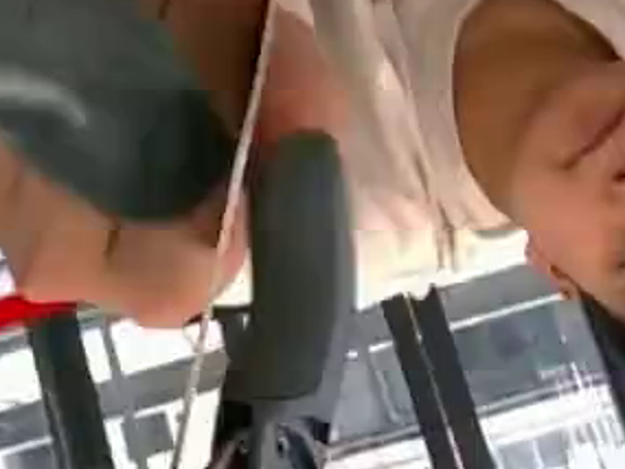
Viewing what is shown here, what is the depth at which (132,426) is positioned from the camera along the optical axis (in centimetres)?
349.7

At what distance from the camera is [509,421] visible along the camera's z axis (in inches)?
145.70

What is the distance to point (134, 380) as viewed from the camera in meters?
3.536

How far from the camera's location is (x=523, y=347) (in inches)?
148.33

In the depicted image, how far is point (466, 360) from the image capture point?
3745mm

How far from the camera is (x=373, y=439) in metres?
3.660

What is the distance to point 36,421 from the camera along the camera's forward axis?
3.510 m

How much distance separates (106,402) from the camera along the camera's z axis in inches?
137.71
